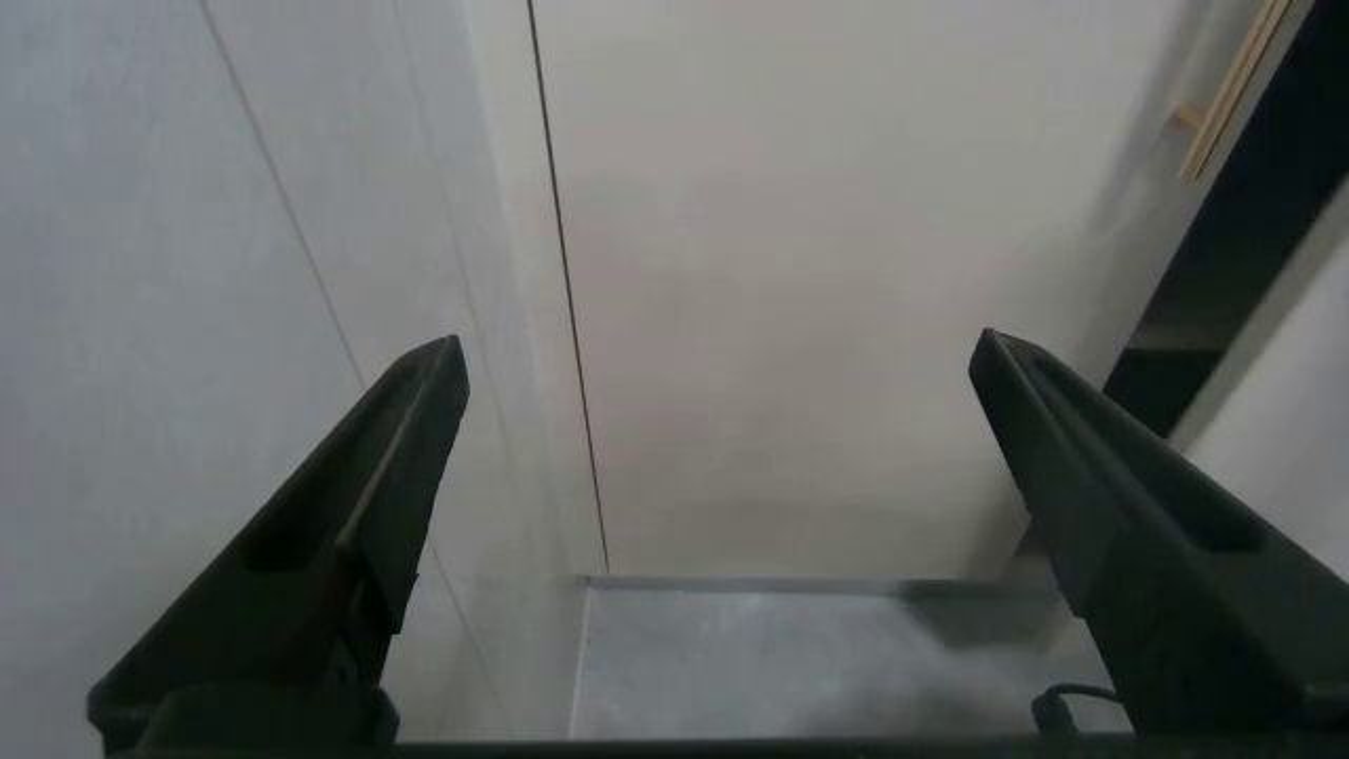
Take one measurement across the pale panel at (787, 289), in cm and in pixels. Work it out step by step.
Physical size ≈ 39.0 cm
Edge pixels: (574, 289), (1154, 289)
Size in pixels = 1154 - 574 = 580 px
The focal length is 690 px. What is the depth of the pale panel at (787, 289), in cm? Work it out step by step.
Depth = focal length · physical size / size in pixels = 690 · 39.0 / 580 = 46.4 cm
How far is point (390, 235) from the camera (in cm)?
24.8
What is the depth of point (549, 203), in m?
0.411
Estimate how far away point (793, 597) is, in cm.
75.8
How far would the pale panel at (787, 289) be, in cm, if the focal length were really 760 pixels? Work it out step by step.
Depth = focal length · physical size / size in pixels = 760 · 39.0 / 580 = 51.1 cm
